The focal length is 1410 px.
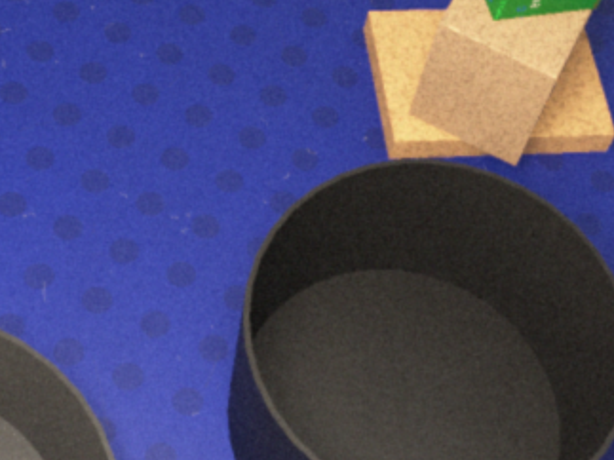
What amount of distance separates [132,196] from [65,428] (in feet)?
0.547

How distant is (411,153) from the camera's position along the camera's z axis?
34.93 inches

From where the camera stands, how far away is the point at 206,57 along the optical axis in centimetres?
91.1

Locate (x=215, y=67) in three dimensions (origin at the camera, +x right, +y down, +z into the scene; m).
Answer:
(-0.058, -0.104, 0.908)

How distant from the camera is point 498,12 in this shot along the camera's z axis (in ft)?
2.642

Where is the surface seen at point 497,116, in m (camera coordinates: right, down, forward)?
(0.115, -0.068, 0.847)

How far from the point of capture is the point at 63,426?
0.740 meters

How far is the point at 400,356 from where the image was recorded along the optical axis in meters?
0.815

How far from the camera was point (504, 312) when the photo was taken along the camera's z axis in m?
0.835

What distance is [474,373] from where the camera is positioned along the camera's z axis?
81.6 centimetres

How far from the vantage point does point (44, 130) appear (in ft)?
2.838

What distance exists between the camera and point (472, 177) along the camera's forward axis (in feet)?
2.486

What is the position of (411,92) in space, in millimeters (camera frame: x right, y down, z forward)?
(66, -87, 894)
